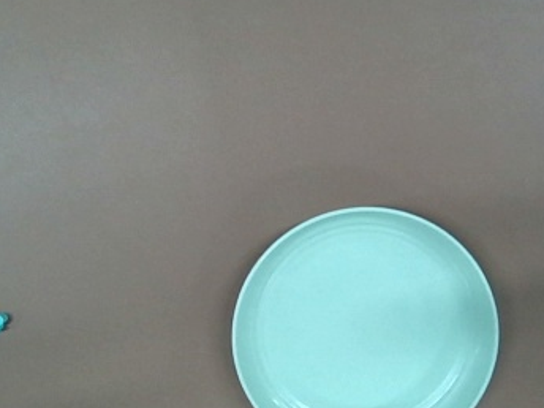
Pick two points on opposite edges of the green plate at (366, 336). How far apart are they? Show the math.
Real size ≈ 19.9 cm
Edges: (231, 336), (498, 336)
Size in pixels = 498 - 231 = 267 px
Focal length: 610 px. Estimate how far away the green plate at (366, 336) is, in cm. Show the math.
Distance from the camera = focal length × real size / size in pixels = 610 × 19.9 / 267 = 45.5 cm
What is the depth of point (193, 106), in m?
0.455
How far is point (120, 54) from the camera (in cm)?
45.1
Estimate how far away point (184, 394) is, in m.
0.488
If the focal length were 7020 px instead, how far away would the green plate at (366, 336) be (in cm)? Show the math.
Distance from the camera = focal length × real size / size in pixels = 7020 × 19.9 / 267 = 523.2 cm
